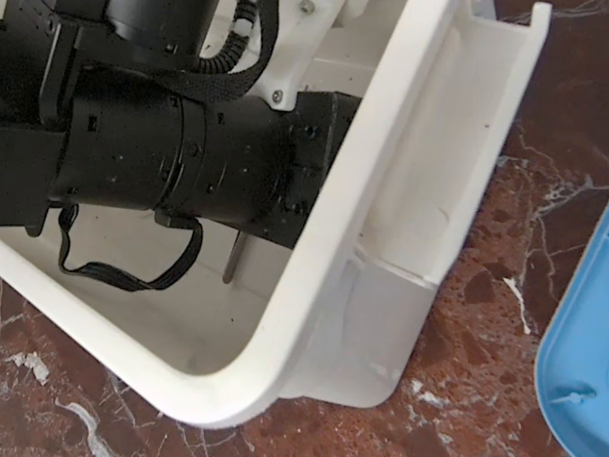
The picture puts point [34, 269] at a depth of 9.5 inches.
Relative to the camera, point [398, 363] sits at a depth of 12.9 inches.
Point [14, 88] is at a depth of 7.5 inches.
